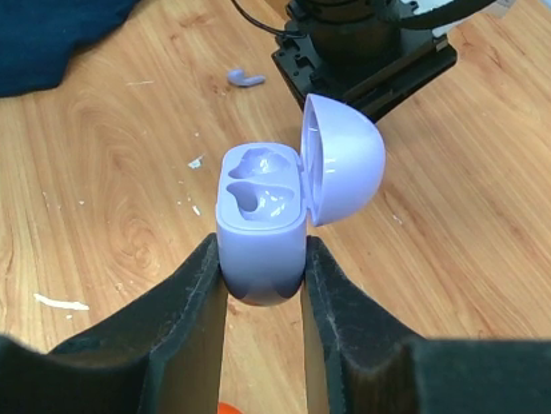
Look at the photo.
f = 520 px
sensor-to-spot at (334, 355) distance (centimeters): 6.9
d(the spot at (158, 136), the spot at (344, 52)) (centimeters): 17.2
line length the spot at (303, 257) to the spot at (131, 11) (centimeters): 43.2
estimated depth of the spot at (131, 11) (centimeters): 47.6
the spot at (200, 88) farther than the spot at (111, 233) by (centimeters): 8.5
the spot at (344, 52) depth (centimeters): 30.0
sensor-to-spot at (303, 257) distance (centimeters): 11.6
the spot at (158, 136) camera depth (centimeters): 40.4
